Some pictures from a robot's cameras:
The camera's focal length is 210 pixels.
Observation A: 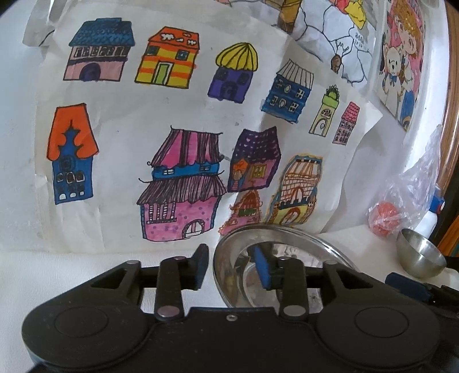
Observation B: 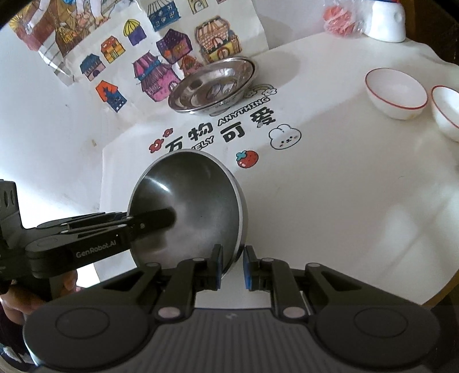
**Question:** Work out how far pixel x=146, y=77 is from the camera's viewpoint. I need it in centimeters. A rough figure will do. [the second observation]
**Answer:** 35

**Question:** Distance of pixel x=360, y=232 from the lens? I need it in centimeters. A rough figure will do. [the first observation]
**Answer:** 37

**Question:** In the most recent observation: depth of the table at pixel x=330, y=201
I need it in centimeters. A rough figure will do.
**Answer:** 19

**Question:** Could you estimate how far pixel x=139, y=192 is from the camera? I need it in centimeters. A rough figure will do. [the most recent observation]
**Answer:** 17

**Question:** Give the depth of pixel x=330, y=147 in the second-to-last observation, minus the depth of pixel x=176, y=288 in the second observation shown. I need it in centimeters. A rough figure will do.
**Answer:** 18

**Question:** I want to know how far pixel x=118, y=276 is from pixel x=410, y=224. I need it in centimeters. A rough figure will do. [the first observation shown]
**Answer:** 48

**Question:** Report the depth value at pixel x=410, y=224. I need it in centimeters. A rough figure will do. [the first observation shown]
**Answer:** 32

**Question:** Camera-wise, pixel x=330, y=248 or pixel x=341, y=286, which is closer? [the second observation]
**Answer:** pixel x=341, y=286

